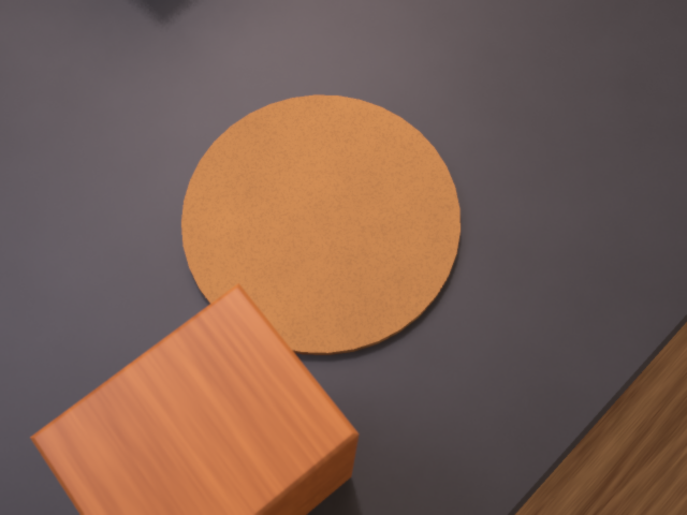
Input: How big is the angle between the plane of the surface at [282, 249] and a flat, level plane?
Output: 0°
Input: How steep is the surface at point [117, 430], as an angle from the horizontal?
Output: 0°
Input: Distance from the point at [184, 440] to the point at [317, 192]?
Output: 15.5 centimeters
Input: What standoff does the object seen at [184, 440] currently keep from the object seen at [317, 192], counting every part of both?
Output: 1.3 centimeters
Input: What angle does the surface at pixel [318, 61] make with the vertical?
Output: 90°
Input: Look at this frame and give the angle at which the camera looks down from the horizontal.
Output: 70°
